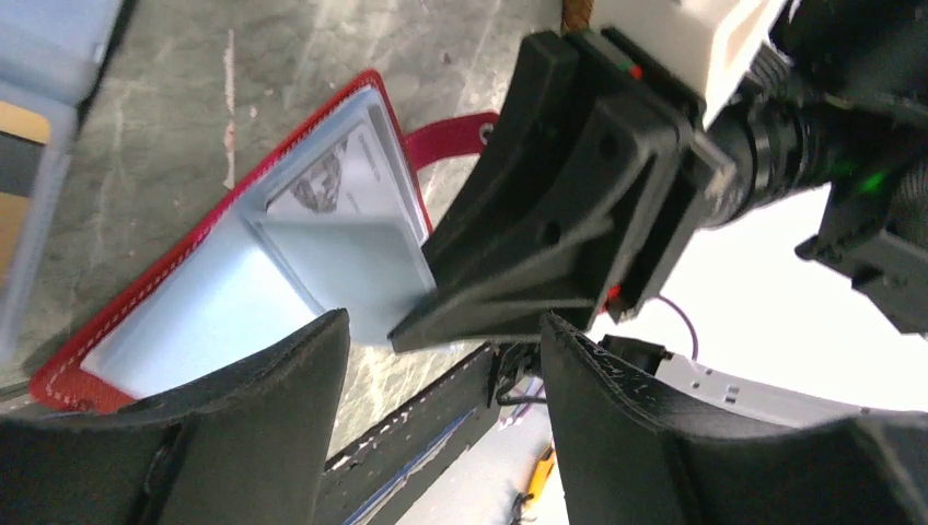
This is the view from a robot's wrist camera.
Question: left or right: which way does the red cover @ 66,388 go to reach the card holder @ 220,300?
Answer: Right.

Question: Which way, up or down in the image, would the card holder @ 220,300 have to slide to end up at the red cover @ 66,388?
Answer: Down.

